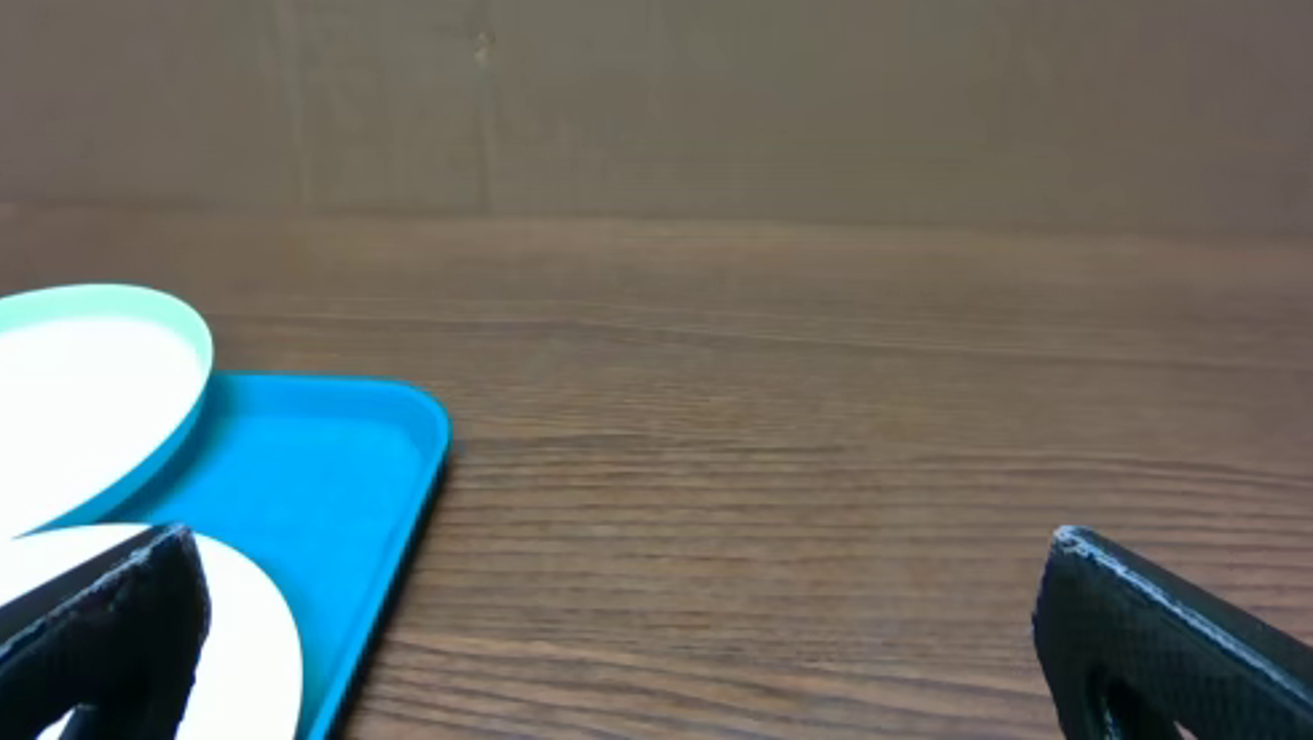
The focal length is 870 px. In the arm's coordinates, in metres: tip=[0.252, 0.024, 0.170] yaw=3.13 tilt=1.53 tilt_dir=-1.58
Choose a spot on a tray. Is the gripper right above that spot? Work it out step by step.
Tray: at (344, 475)
Spot straight below the gripper: below the image
Offset right in the image: about -0.123 m
Offset up in the image: about 0.226 m
Image right, in the arm's axes = (cos(yaw), sin(yaw)) = (cos(3.13), sin(3.13)) = (-1.000, 0.012)
Image up, in the arm's axes = (-sin(yaw), cos(yaw)) = (-0.012, -1.000)
Move = offset right * image right + offset up * image up = -0.123 * (-1.000, 0.012) + 0.226 * (-0.012, -1.000) = (0.120, -0.227) m
Target = tip + move = (0.252, 0.024) + (0.120, -0.227) = (0.372, -0.203) m
Length of the move = sqrt(0.120^2 + (-0.227)^2) = 0.257 m
Lined up (within 0.02 m)? 0.257 >= 0.02, so no
